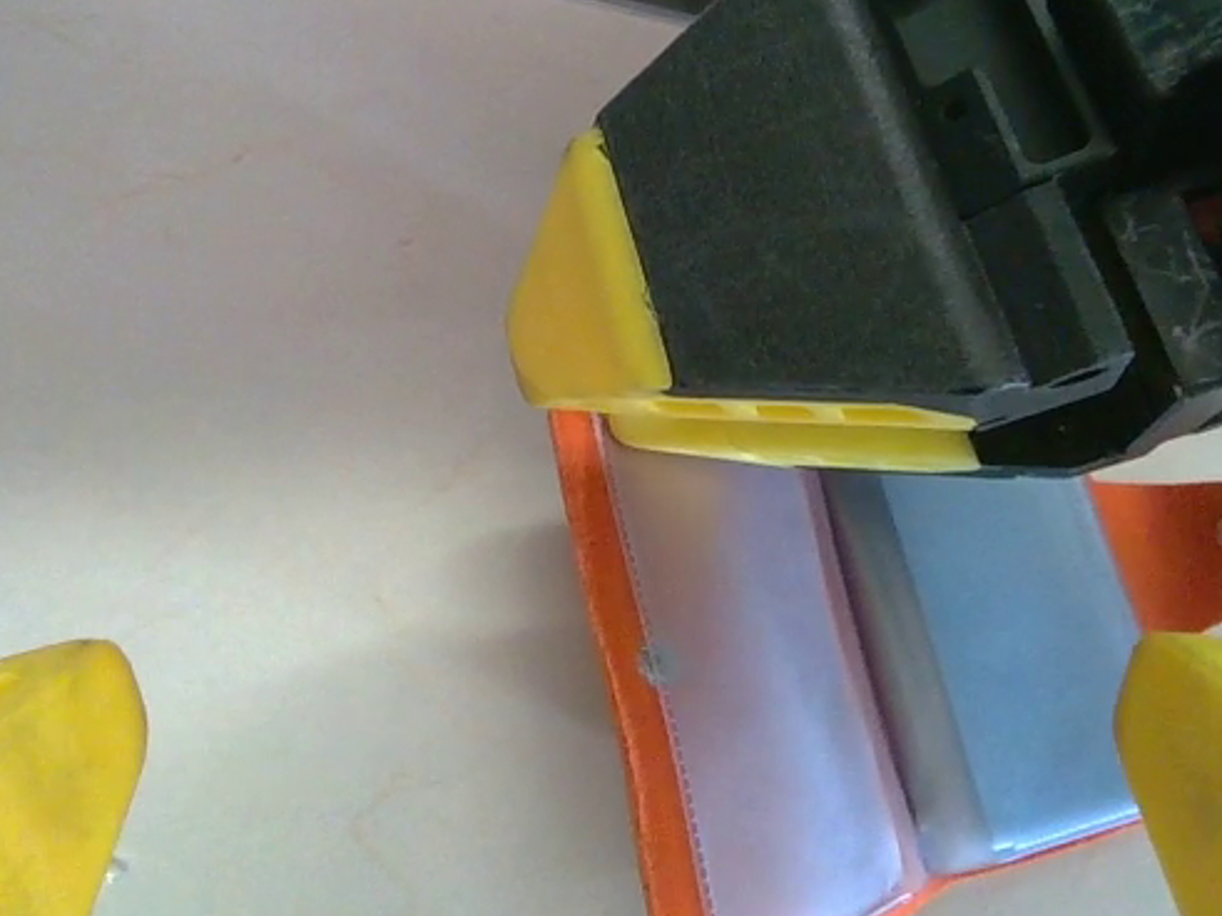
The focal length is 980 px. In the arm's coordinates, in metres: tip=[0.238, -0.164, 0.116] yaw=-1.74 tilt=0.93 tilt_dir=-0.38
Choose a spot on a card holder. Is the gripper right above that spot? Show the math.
Card holder: pixel (867, 668)
Where the gripper would land: (481, 746)
Error right in the picture ≈ 0.080 m
Error up in the picture ≈ 0.016 m
Picture right, in the arm's axes = (cos(yaw), sin(yaw)) = (cos(-1.74), sin(-1.74)) = (-0.168, -0.986)
Picture up, in the arm's axes = (-sin(yaw), cos(yaw)) = (0.986, -0.168)
Move = error right * picture right + error up * picture up = 0.080 * (-0.168, -0.986) + 0.016 * (0.986, -0.168) = (0.002, -0.082) m
New position = tip + move = (0.238, -0.164) + (0.002, -0.082) = (0.240, -0.246) m
Length of the move = sqrt(0.002^2 + (-0.082)^2) = 0.082 m
Lined up (within 0.02 m)? 0.082 >= 0.02, so no
